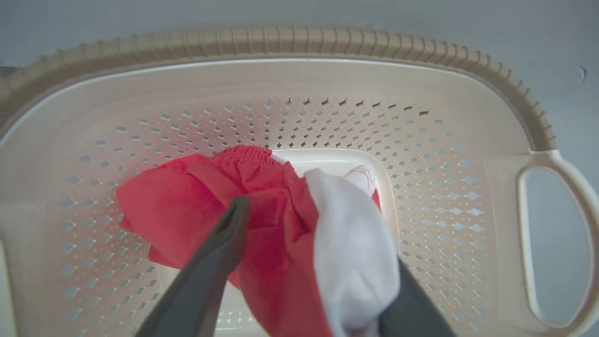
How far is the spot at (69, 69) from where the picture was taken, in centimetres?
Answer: 10.1
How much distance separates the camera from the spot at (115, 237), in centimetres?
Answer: 16.9
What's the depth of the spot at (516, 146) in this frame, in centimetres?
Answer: 11.8
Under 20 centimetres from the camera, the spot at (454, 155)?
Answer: Yes.
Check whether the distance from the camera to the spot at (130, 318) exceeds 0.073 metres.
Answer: Yes.
